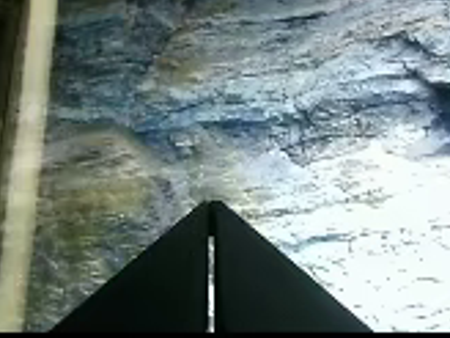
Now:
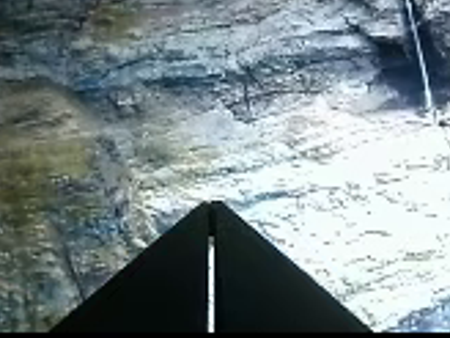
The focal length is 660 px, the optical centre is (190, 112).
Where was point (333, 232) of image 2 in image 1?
[383, 277]
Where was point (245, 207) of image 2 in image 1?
[294, 249]
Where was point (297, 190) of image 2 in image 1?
[349, 234]
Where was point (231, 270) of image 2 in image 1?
on the gripper
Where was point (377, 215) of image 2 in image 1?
[429, 262]
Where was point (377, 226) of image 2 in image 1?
[429, 273]
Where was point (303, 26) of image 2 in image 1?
[360, 70]
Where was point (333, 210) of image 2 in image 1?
[384, 254]
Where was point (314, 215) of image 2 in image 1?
[364, 260]
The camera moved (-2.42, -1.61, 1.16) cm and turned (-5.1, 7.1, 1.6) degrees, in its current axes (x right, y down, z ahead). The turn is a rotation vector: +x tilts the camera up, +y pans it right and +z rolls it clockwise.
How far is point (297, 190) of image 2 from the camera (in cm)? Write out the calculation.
In image 1: (349, 234)
Lens distortion: small
With the camera's turn undone = (349, 234) rotated by (5.1, -7.1, -1.6) degrees = (266, 169)
Disparity in x = 266 - 297 = -31 px
Pixels from centre = 266 - 190 = 76 px
Depth = (focal length * move right - pixels from centre * move ahead) / disparity = (660 * (-2.42) - 76 * 1.16) / (-31) = (-1597.2 - 88.16) / (-31) = -1685.36 / (-31) = 54.4 cm
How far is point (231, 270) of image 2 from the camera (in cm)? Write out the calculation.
In image 1: it moves with the camera, so can't triangulate
Estimated depth ~ 13.5 cm
